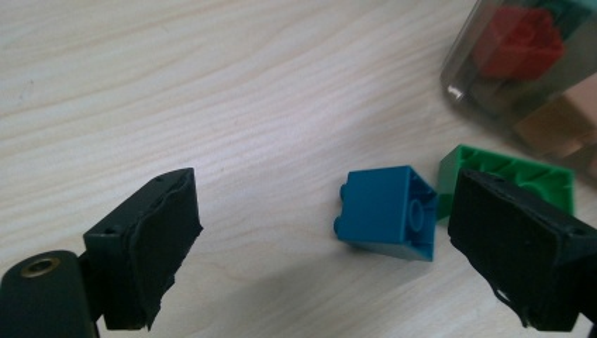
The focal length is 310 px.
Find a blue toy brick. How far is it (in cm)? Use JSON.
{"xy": [385, 223], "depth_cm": 11.8}
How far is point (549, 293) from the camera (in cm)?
6.1
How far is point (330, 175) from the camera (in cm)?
15.4
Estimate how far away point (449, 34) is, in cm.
18.8
